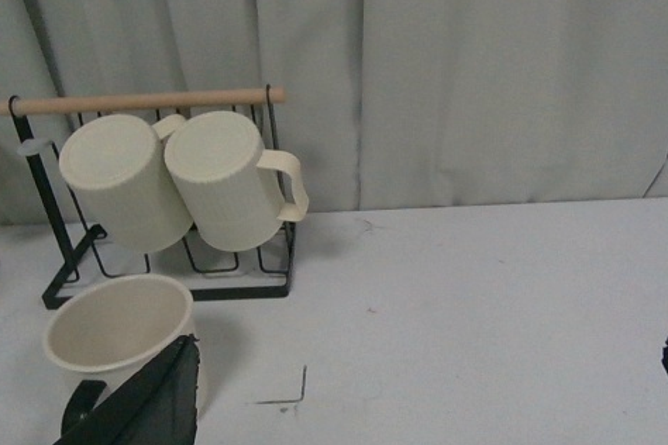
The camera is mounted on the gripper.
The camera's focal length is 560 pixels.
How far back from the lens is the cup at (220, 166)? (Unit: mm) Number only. 416
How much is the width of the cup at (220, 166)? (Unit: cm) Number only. 8.5
